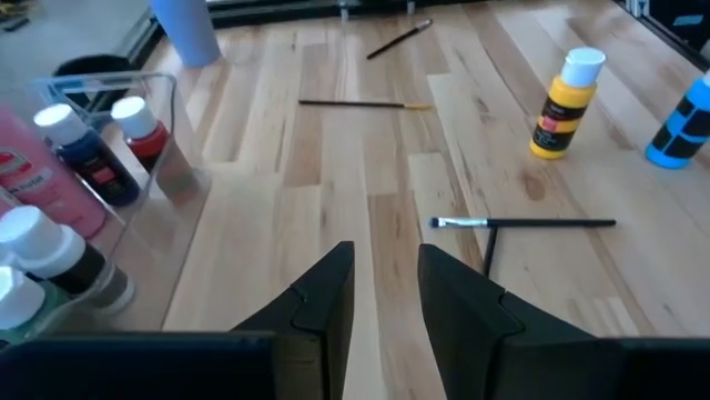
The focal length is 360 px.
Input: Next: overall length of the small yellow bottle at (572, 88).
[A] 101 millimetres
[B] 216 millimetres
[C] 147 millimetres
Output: A
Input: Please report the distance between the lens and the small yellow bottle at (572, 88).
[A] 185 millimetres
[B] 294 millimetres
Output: B
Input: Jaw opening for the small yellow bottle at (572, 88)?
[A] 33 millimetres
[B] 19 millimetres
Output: A
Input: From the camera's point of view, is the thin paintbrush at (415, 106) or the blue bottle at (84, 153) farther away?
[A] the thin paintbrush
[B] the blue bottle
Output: A
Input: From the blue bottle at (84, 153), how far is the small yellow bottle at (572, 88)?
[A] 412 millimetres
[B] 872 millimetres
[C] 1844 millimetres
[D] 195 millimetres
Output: A
